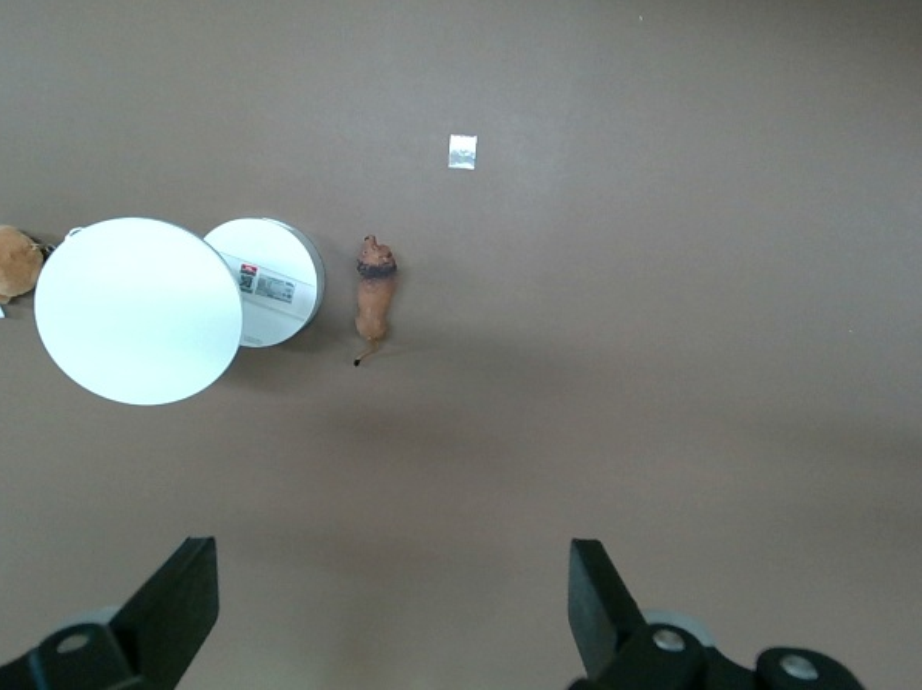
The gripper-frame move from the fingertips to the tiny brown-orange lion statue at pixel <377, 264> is 4 centimetres to the left, 8 centimetres up and 34 centimetres forward.
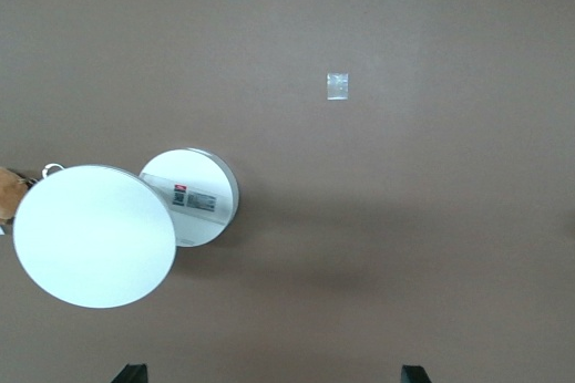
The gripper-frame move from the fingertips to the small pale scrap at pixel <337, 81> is 5 centimetres to the right, 19 centimetres up and 36 centimetres forward.
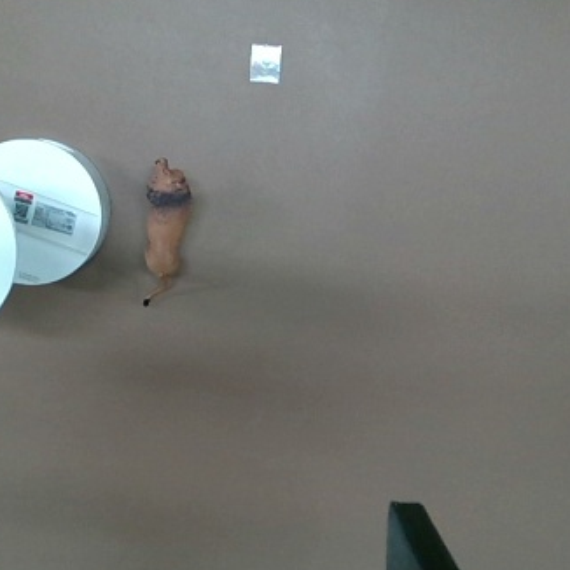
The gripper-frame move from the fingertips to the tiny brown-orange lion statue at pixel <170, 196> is 4 centimetres to the left, 8 centimetres up and 34 centimetres forward.
